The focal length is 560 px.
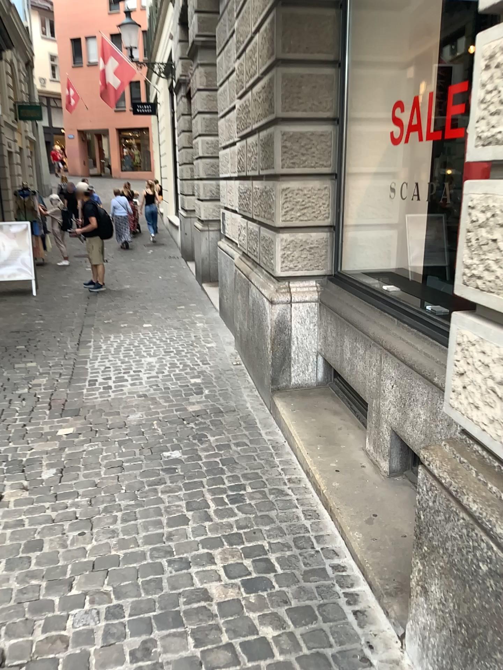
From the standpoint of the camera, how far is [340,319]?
10.7ft

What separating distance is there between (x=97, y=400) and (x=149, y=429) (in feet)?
2.38

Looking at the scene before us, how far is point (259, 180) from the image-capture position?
3785mm

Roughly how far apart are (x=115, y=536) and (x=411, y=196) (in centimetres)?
274

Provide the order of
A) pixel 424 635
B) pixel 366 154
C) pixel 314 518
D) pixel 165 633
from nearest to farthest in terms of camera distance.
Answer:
pixel 424 635 < pixel 165 633 < pixel 314 518 < pixel 366 154

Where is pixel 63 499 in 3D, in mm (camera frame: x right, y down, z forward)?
(-889, 818, 2639)

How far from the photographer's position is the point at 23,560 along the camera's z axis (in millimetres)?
2170

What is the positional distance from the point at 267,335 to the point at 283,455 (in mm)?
975

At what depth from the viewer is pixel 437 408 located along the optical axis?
2.20 meters

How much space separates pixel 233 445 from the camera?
3.22 m

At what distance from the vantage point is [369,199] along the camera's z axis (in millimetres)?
3598

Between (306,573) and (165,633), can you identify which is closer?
(165,633)

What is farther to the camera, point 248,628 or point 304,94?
point 304,94

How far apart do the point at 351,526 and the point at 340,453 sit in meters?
0.58

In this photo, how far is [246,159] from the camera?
13.1ft

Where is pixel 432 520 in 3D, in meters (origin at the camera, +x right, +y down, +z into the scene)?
(0.49, 0.52, 1.50)

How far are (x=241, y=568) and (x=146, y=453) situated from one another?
3.87 ft

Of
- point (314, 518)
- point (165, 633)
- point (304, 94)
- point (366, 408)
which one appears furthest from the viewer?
point (304, 94)

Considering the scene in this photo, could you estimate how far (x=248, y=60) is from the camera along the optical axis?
154 inches

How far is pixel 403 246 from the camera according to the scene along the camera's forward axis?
12.4ft

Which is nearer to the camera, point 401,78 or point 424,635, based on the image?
point 424,635

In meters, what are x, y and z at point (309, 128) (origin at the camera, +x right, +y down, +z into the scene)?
(0.35, -1.20, 3.35)

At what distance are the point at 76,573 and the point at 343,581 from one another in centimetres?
100
